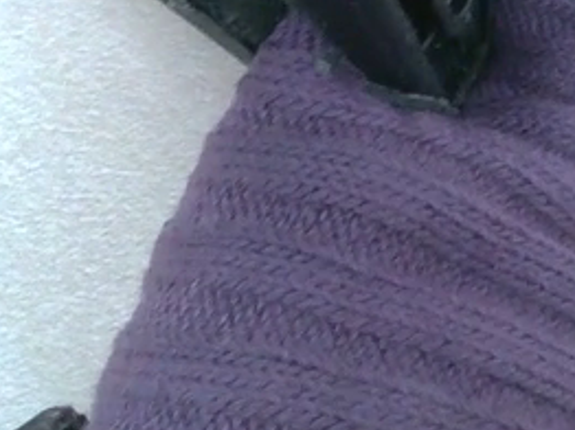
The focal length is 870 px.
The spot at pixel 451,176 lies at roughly 8.4 centimetres from the camera.
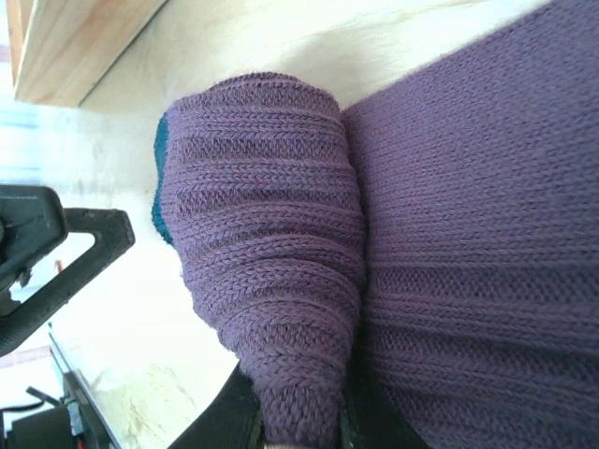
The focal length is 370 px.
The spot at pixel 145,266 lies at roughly 23.5 centimetres from the camera.
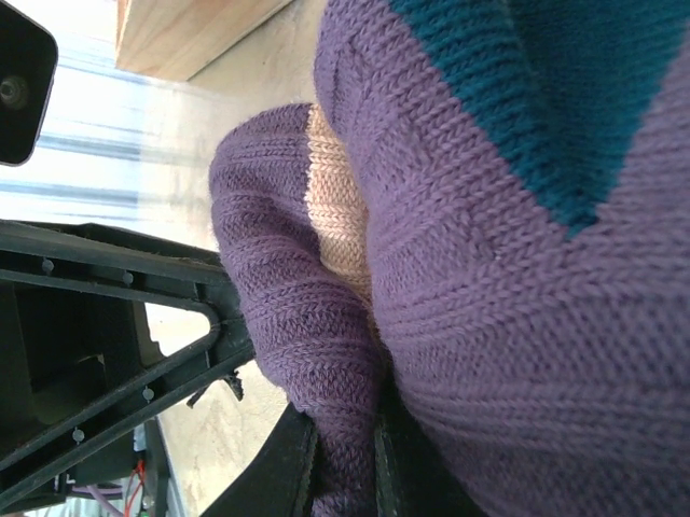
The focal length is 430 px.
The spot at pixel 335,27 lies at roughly 6.3 centimetres from the camera.
